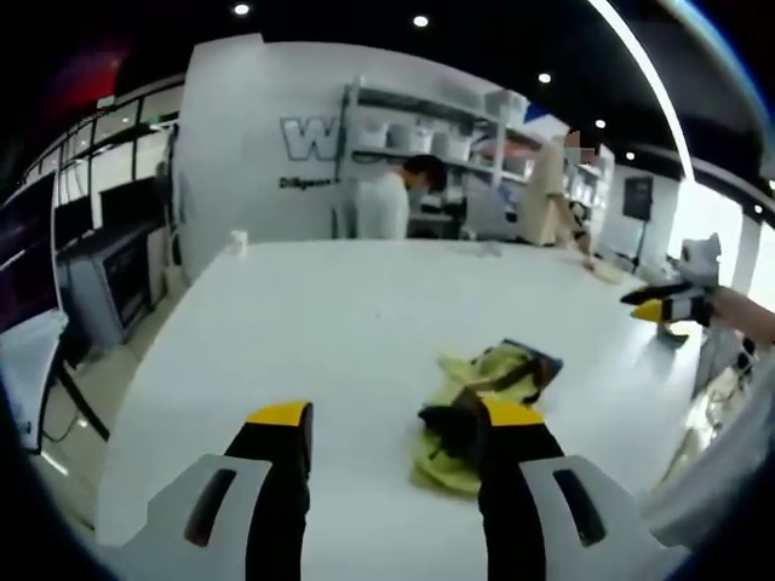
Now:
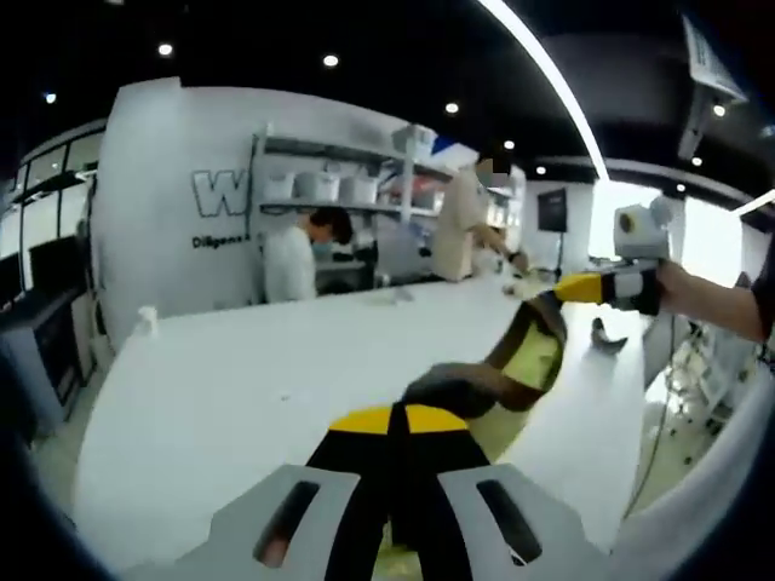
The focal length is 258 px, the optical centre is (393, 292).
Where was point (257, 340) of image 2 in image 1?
[351, 268]
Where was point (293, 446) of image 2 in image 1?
[379, 356]
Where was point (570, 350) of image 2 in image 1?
[636, 336]
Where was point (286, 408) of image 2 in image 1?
[376, 324]
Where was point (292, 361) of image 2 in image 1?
[385, 288]
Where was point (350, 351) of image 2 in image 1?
[438, 287]
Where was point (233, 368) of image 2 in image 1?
[327, 288]
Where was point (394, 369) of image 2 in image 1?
[476, 309]
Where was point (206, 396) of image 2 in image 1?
[299, 308]
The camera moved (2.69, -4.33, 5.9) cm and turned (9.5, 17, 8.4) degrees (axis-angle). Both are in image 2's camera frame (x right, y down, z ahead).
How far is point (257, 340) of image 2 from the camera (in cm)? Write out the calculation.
Match in image 1: (351, 268)
Lens distortion: too large to triangulate
Estimated depth ≈ 55.5 cm
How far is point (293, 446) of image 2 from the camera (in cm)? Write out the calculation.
Match in image 1: (379, 356)
Lens distortion: too large to triangulate
Estimated depth ≈ 29.9 cm
